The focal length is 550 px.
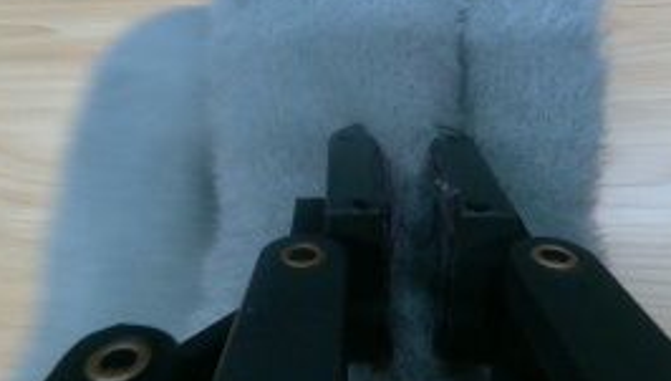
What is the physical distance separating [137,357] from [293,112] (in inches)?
2.05

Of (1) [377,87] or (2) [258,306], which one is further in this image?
(1) [377,87]

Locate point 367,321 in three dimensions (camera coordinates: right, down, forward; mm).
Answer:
(5, 19, 80)

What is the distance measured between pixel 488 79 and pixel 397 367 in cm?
5.2

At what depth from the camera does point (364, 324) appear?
80 mm

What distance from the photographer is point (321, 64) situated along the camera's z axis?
9.7 centimetres

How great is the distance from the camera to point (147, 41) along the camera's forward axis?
0.236 m

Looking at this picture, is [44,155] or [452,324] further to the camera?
[44,155]

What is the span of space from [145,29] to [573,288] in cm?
22.8

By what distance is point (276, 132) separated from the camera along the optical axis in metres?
0.099

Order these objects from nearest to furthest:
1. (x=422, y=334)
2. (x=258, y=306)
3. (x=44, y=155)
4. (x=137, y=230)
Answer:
(x=258, y=306) → (x=422, y=334) → (x=137, y=230) → (x=44, y=155)

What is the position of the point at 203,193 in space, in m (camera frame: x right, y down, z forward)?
(-0.051, 0.001, 0.211)

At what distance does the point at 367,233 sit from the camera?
0.079 m

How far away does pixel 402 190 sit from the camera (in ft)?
0.318

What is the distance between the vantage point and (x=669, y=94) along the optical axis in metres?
0.204

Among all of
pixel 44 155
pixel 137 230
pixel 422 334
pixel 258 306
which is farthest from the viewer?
pixel 44 155

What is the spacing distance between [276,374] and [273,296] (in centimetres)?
1.2

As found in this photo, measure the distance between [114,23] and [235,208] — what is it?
0.656ft

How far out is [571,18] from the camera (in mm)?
96

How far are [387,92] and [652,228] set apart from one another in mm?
138

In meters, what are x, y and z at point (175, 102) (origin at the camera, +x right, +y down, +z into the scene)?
(-0.065, -0.036, 0.222)

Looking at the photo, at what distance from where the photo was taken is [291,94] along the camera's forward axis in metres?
0.098

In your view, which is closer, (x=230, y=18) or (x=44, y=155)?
(x=230, y=18)
